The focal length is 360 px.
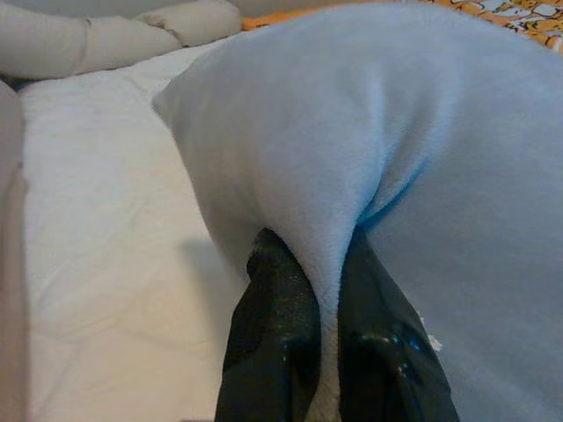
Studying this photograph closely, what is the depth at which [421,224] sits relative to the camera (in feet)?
0.31

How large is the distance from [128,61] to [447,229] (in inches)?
42.58

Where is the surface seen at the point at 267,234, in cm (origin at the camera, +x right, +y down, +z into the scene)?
(-0.4, 0.5, 8.2)

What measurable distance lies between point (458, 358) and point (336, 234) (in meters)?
0.04

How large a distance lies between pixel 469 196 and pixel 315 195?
43mm

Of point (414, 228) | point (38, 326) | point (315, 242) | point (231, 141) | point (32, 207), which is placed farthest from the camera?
point (32, 207)

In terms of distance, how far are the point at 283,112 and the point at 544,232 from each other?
0.07m

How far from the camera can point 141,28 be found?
1.01 meters

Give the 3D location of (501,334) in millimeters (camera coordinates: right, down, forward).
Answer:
(46, 26, 78)

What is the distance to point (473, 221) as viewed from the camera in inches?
3.54

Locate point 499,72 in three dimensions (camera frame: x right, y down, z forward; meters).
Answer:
(0.065, -0.043, 0.111)

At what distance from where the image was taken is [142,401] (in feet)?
0.95

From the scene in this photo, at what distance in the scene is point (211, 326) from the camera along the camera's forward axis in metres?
0.33

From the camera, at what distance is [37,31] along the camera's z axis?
870 mm

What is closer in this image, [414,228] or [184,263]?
[414,228]

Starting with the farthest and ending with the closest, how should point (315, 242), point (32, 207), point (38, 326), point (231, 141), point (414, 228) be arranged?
point (32, 207) > point (38, 326) > point (231, 141) > point (414, 228) > point (315, 242)

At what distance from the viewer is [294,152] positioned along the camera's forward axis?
89 millimetres

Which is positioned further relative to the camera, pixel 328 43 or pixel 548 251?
pixel 328 43

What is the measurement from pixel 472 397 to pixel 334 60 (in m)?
0.10

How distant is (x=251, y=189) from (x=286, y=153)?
1.5 centimetres

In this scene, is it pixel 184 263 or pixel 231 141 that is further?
pixel 184 263

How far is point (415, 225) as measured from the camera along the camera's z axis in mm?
94

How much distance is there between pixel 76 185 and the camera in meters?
0.55
